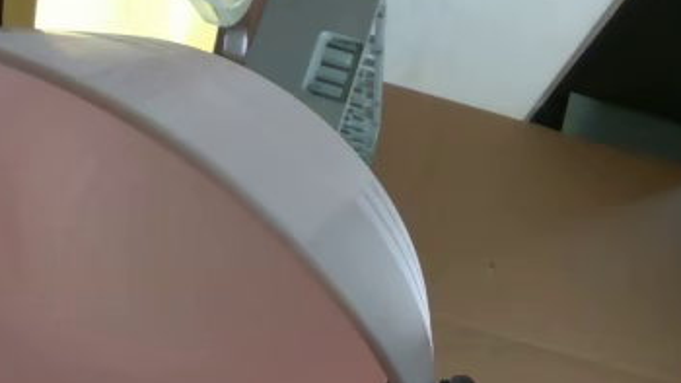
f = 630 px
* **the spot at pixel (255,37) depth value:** 23.1 in.
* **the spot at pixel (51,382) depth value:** 5.4 in.
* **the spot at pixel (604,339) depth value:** 43.1 in.
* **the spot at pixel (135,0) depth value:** 13.4 in.
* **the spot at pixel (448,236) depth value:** 45.4 in.
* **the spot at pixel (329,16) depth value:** 23.2 in.
